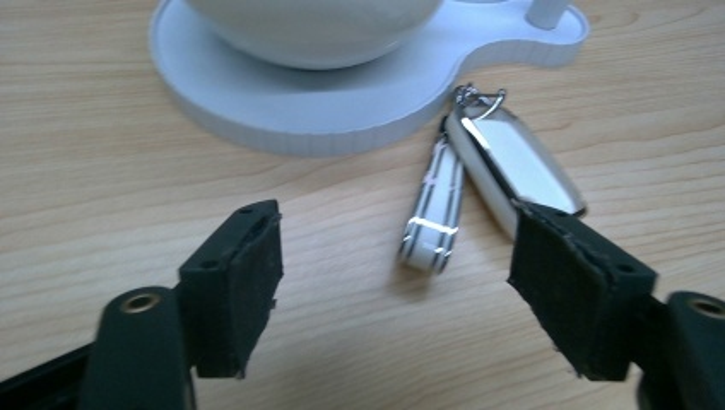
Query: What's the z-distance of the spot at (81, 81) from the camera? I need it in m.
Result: 0.188 m
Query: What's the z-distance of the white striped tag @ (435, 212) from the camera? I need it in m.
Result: 0.141 m
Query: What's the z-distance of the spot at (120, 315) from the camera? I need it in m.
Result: 0.062 m
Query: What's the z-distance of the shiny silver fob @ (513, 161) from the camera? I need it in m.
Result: 0.157 m
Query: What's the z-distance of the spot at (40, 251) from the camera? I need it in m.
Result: 0.139 m
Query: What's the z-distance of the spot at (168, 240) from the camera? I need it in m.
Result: 0.146 m
